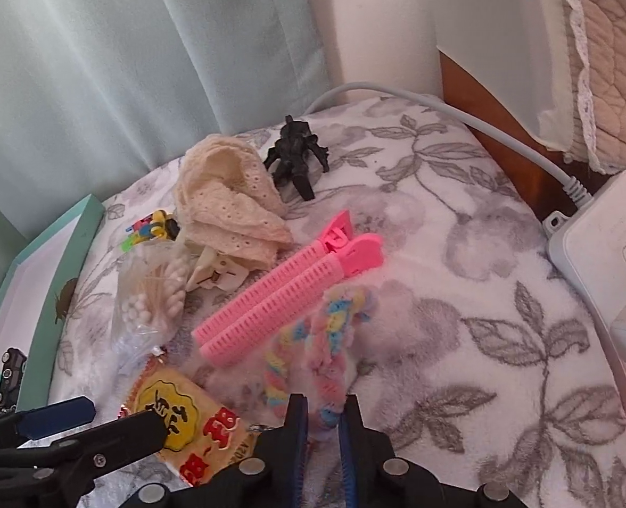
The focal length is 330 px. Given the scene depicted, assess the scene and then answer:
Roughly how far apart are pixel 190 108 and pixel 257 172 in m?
0.201

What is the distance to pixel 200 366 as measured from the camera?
0.170m

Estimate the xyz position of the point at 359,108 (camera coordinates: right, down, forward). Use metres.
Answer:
(0.046, -0.153, 0.315)

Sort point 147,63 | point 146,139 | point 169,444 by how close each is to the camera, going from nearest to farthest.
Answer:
point 169,444
point 147,63
point 146,139

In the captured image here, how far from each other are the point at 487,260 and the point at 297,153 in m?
0.166

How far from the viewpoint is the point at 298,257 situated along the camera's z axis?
0.170 meters

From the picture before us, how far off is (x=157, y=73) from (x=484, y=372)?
0.371m

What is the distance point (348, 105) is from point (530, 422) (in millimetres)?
326

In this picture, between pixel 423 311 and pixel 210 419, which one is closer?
pixel 210 419

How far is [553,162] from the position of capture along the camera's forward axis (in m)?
0.153

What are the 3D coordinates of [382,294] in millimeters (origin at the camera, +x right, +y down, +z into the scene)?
(36, 21, 166)

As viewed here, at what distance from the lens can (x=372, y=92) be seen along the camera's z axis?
0.327m

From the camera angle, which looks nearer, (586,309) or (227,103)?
(586,309)

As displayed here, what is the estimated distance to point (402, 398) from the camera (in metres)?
0.127

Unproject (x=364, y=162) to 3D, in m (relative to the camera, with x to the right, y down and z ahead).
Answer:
(0.039, -0.072, 0.247)

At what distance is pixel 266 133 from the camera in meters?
0.333

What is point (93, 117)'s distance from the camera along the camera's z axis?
0.299 metres

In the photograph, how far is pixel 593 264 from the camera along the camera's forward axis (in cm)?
12.5

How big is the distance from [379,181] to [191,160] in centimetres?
12.7

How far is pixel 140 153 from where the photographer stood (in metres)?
0.351

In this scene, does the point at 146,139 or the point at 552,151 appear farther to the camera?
the point at 146,139

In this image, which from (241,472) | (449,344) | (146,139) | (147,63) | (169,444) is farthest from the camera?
(146,139)

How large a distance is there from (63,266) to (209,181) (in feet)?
0.765
